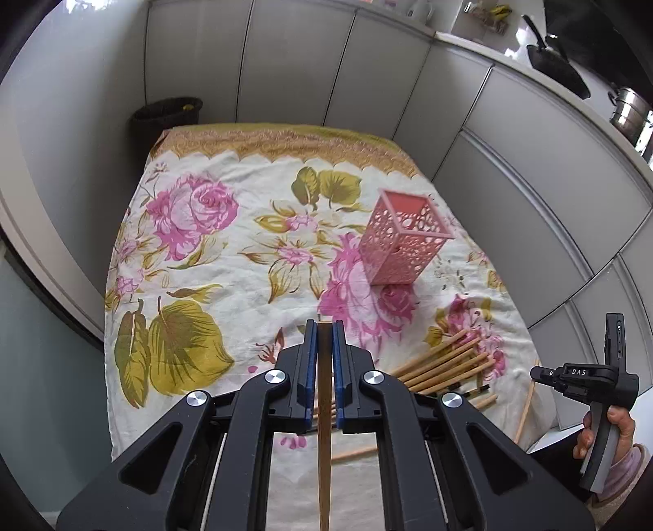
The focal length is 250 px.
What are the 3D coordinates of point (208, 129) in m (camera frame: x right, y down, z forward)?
(-0.268, -0.312, 0.464)

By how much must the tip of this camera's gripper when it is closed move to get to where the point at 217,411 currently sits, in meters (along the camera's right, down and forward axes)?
(-0.033, 0.010, -0.068)

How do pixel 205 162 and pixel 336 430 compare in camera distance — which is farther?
pixel 205 162

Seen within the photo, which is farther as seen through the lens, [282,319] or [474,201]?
[474,201]

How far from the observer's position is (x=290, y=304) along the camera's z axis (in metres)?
0.280

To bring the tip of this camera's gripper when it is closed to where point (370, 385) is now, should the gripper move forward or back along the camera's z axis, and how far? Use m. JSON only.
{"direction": "back", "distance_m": 0.059}

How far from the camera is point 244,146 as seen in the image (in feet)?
1.451

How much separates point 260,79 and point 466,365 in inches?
43.95

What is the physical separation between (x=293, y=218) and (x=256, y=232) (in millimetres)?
62

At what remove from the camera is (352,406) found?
0.066 m

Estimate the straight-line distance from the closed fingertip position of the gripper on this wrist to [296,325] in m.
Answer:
0.142

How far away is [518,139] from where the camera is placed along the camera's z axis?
0.573 m

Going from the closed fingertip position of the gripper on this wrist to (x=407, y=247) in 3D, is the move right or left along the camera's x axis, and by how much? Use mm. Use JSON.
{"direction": "right", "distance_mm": 91}

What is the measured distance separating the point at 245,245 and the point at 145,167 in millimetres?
317

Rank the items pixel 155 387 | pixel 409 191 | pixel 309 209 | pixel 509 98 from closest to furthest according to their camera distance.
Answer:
pixel 155 387 < pixel 309 209 < pixel 409 191 < pixel 509 98

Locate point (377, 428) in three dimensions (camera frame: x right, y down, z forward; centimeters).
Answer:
(1.5, 4.7, 6.2)

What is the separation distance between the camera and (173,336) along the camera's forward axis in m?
0.216

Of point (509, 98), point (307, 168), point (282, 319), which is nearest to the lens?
point (282, 319)

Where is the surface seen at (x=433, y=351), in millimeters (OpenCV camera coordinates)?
(132, 104, 278)

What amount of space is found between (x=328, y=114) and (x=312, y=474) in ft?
4.051

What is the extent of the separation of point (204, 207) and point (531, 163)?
903mm

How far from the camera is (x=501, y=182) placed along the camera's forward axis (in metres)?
0.690

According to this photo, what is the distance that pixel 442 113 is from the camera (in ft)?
2.830

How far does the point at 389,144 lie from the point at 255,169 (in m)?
0.402

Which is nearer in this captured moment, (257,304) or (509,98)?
(257,304)

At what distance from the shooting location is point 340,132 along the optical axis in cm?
58.0

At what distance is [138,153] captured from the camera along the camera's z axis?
63.4 cm
